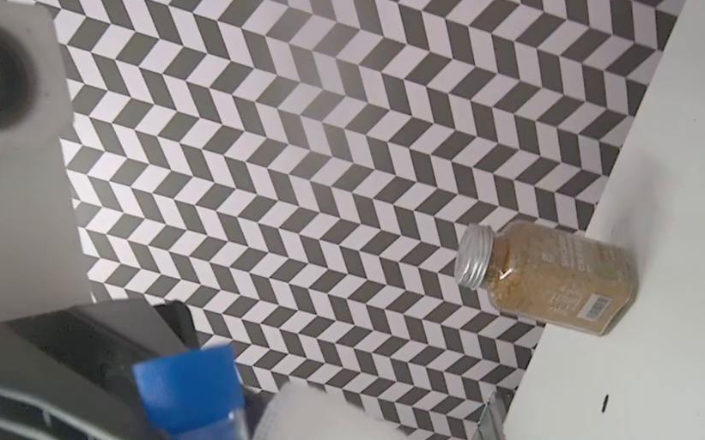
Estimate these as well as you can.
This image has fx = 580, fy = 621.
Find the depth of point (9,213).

Approx. 5.9 inches.

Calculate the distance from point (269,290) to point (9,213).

Approx. 16.6 inches.

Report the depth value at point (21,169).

Approx. 6.1 inches.

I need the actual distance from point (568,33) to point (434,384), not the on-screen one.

Approx. 12.9 inches.

